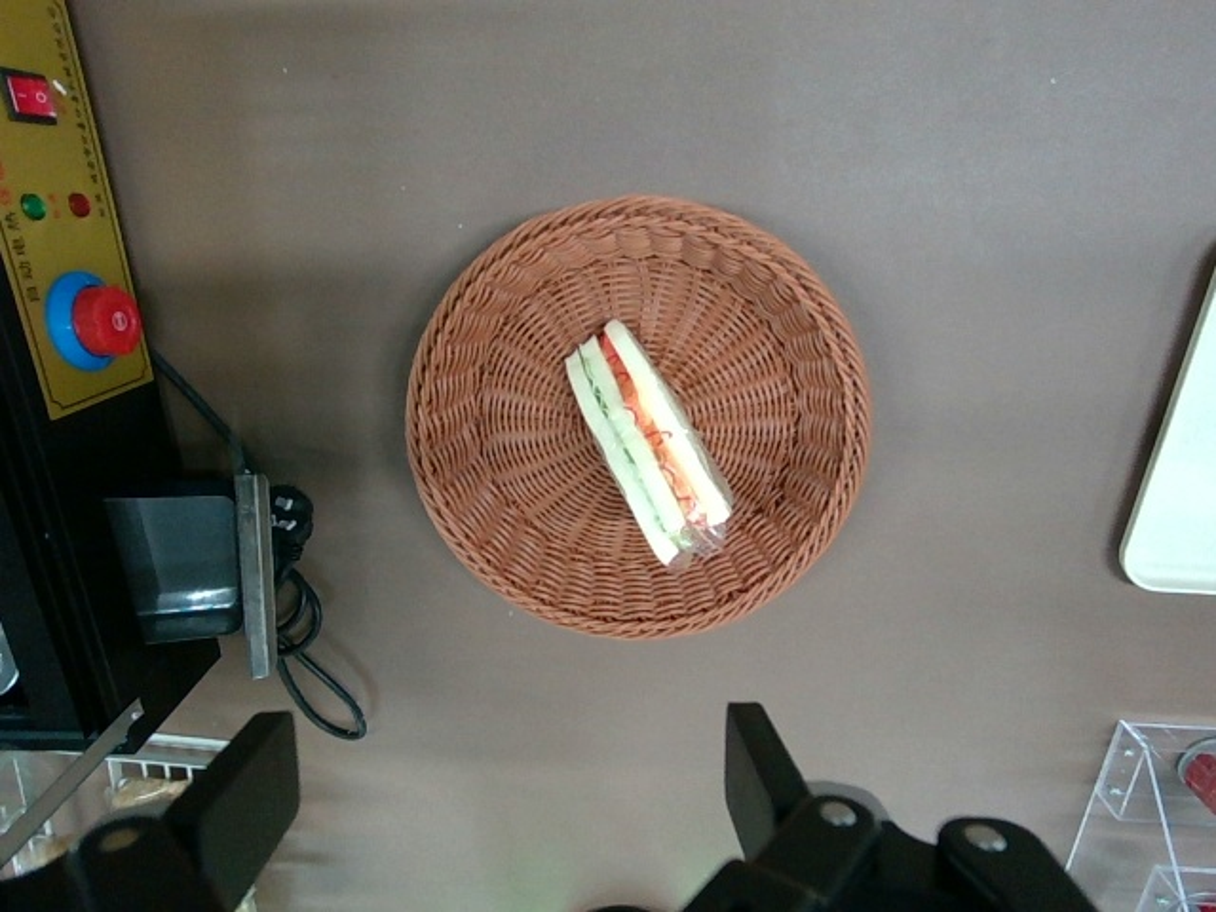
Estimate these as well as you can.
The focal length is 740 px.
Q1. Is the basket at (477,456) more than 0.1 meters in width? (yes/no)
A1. yes

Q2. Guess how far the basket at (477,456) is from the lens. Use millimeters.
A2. 513 millimeters

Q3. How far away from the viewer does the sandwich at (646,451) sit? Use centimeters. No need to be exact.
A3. 43 centimeters

